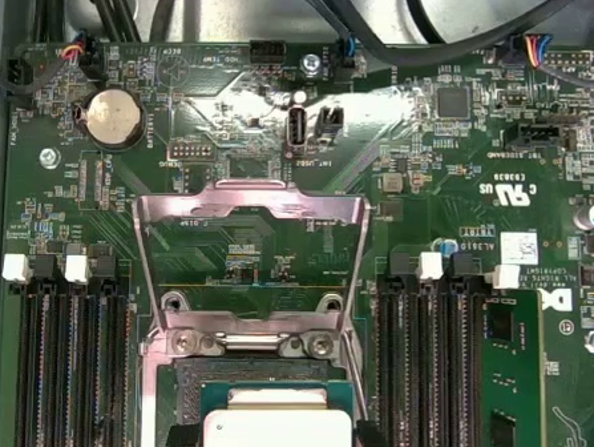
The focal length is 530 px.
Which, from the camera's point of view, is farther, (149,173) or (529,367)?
(149,173)

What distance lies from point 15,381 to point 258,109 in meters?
0.128

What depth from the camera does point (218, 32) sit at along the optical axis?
209 millimetres

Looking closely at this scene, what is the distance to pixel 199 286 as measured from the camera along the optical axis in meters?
0.183

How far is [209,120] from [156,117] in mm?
19

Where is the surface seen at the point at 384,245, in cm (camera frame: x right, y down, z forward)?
(3.1, 0.8, 19.0)

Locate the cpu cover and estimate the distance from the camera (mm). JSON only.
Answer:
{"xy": [249, 254], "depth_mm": 186}

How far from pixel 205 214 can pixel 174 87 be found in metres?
0.049

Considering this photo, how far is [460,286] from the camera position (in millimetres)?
182

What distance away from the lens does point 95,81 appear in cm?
18.8

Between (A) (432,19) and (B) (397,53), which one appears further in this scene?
(A) (432,19)

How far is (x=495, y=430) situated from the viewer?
0.173 meters

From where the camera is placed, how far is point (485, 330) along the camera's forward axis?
18.1cm

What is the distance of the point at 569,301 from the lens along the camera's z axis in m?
0.194

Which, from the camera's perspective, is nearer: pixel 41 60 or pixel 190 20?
pixel 41 60

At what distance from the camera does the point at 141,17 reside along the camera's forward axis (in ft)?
0.685

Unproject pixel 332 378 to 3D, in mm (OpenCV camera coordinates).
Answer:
(12, 51, 176)

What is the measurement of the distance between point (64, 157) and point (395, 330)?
0.434 feet
